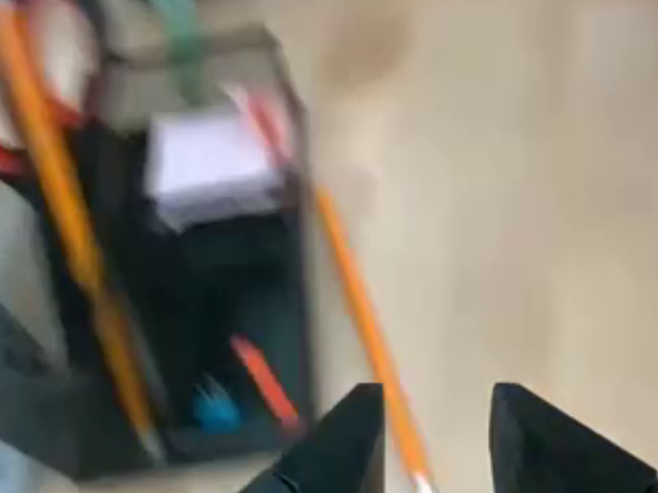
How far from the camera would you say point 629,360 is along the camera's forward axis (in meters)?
0.27

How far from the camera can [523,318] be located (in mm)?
288

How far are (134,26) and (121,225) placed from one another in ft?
0.83

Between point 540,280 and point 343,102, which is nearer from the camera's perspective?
point 540,280

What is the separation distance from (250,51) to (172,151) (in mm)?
67

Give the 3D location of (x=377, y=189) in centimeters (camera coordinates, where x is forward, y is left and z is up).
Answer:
(34.5, -2.5, 2.8)

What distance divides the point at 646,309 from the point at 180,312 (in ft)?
0.64

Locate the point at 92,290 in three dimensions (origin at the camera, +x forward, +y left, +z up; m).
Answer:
(0.241, 0.082, -0.016)

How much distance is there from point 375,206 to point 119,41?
0.23 metres

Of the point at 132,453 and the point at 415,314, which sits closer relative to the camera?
the point at 132,453

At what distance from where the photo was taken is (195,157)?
365 millimetres

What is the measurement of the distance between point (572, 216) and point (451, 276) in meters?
0.06

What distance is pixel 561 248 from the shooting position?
305mm

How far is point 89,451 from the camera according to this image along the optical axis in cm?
25.9

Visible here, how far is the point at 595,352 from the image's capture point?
272 mm

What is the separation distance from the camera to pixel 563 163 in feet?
1.09

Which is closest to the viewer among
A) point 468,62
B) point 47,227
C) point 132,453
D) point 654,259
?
point 47,227

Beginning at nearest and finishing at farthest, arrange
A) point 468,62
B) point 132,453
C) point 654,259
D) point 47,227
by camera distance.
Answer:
point 47,227, point 132,453, point 654,259, point 468,62

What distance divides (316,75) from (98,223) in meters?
0.20

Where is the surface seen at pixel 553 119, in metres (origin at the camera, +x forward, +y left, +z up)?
(0.351, -0.115, 0.065)

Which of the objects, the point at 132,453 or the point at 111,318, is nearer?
the point at 111,318

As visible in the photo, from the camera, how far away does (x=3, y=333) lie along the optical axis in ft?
0.86

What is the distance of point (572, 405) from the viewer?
0.856ft
